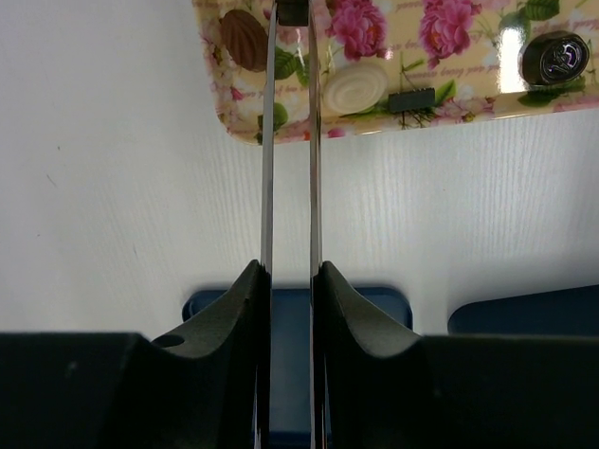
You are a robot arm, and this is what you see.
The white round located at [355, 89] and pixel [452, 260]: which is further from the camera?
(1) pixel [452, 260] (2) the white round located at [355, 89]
1
